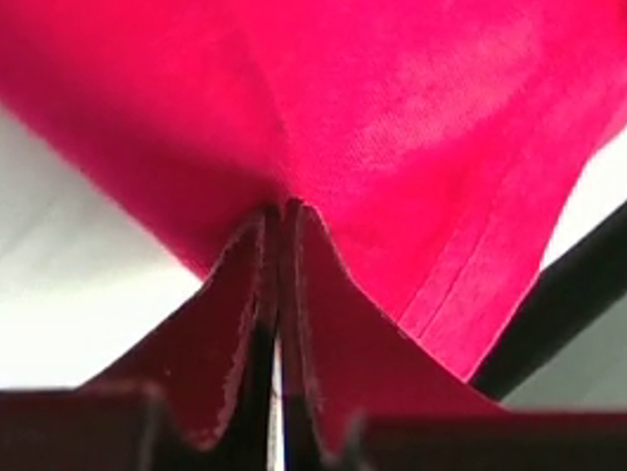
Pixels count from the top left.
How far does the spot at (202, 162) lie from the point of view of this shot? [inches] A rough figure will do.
about 5 inches
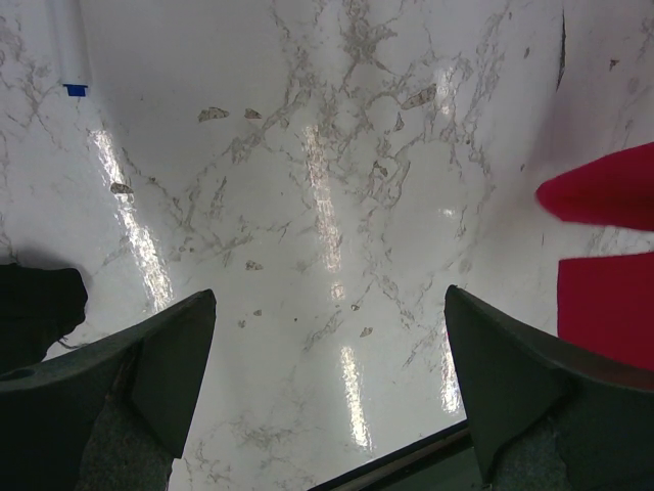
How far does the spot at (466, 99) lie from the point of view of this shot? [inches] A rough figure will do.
about 10 inches
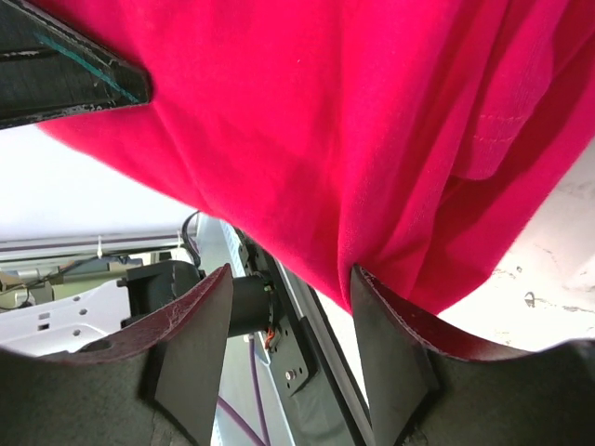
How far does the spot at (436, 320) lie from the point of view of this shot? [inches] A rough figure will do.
about 4 inches
